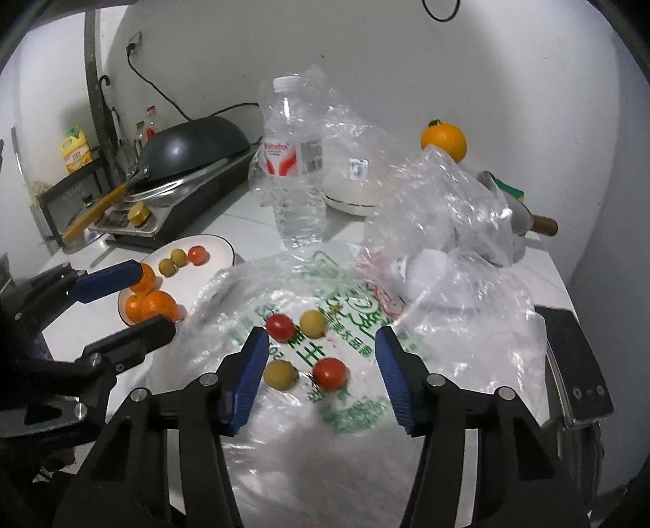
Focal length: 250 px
**Question:** How much more distant than point (138, 353) is point (397, 312)? No need to be exact. Spell it out.
**Answer:** five inches

**Question:** Compare the depth of point (482, 143) and point (196, 374); which is closer to the camera?
**Answer:** point (196, 374)

**Question:** Between point (405, 343) and point (196, 374), how far is it? No need to be exact. Spell it out.
**Answer:** eight inches

**Question:** depth of point (405, 343)
No need to be exact. Spell it out.
**Answer:** eight inches

**Question:** What's the distance to point (185, 347) from the camera position? No need to be exact. Spell it out.
**Answer:** eight inches

